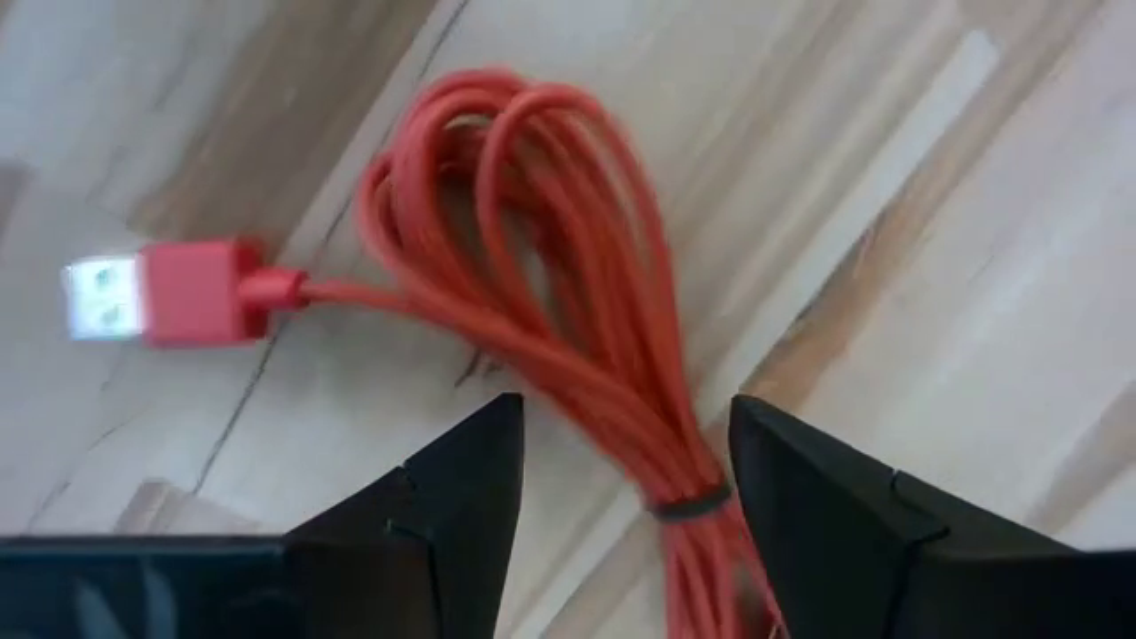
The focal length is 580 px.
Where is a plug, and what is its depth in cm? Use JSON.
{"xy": [190, 293], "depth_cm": 8.3}
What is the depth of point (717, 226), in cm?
10.8
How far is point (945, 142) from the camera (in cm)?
11.2
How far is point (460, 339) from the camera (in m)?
0.105
